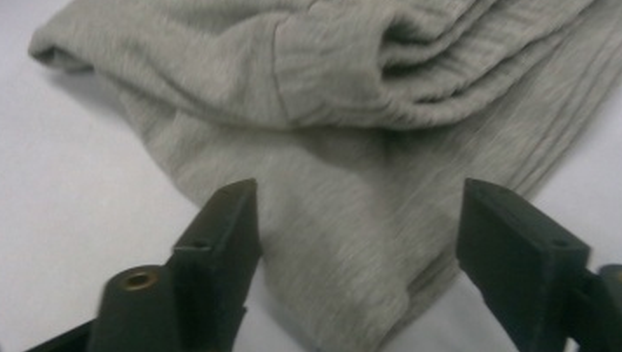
**Let me know the depth of the spot at pixel (481, 175). Measure in millimeters. A rough figure will do. Tell me briefly.**
Roughly 108 mm from the viewpoint.

**What distance separates the spot at pixel (485, 347) from the camera? Measure in millimeters. A rough figure will do. Tell me briefly.**
Looks like 105 mm.

**camera distance: the spot at pixel (189, 183) less than the spot at pixel (486, 262)?**
Nope.

**I'd like the distance from the camera to the spot at pixel (338, 101). Measure in millimeters. A rough figure will do. Tell me briefly.**
Approximately 106 mm.

